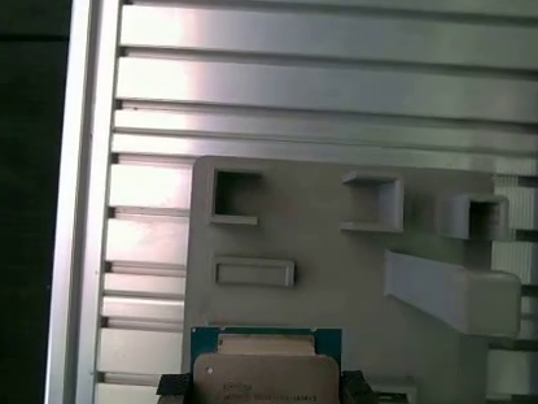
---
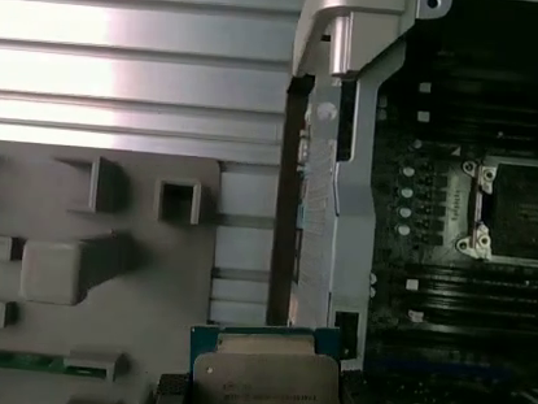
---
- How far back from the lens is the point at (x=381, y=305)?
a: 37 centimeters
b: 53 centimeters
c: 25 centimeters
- a
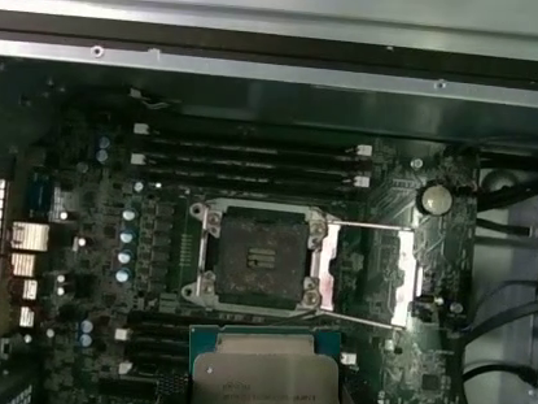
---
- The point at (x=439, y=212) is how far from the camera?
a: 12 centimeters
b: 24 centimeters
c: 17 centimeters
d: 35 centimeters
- d
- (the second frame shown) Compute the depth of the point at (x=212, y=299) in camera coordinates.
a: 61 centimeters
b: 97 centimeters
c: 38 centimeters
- c
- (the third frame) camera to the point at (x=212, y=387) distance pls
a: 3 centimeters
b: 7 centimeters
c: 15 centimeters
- c
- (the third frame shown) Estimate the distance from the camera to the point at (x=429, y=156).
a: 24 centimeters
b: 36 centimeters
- b
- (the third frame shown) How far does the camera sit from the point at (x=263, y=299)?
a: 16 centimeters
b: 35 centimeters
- b
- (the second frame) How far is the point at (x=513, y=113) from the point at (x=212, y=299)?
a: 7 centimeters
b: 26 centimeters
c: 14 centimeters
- b
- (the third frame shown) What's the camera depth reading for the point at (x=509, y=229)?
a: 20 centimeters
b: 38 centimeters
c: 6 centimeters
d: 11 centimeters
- b
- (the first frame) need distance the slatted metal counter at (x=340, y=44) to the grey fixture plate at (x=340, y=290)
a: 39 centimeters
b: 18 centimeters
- b
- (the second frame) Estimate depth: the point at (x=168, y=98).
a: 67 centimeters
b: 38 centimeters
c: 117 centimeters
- b
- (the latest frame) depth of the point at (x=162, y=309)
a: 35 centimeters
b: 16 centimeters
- a
